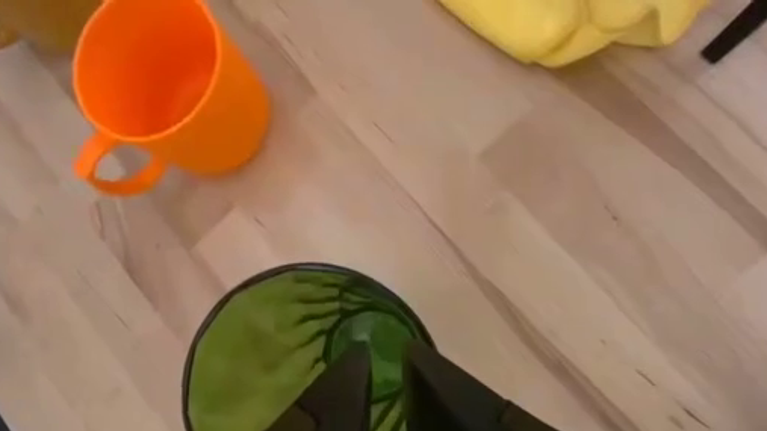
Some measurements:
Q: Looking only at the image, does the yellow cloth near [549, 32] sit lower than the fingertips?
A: no
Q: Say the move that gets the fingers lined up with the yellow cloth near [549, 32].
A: right 105 mm; up 87 mm
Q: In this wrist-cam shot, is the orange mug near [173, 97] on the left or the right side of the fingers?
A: left
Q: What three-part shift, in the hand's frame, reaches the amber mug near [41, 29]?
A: left 221 mm; up 96 mm; forward 277 mm
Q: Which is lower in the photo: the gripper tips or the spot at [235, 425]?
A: the spot at [235, 425]
